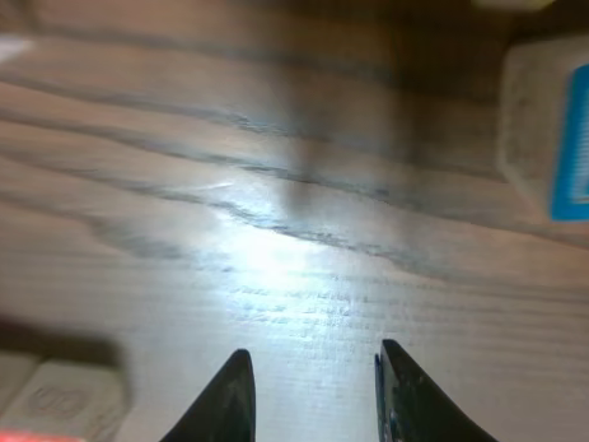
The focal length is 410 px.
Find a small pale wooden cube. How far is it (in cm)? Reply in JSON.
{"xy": [69, 403], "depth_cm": 14.3}
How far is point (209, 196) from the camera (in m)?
0.118
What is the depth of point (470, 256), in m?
0.122
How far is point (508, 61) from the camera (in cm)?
9.4
